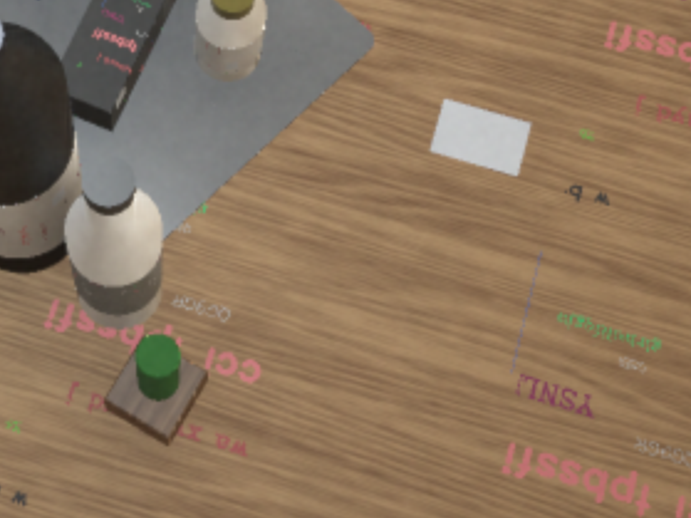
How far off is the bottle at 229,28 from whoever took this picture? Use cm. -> Depth: 106.2 cm.
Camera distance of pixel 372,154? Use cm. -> About 113.7 cm.
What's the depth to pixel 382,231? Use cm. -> Roughly 112.2 cm.
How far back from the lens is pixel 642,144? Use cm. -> 116.0 cm from the camera.
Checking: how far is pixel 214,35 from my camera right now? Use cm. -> I'd say 106.9 cm.
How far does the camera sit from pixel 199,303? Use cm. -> Roughly 109.3 cm from the viewpoint.
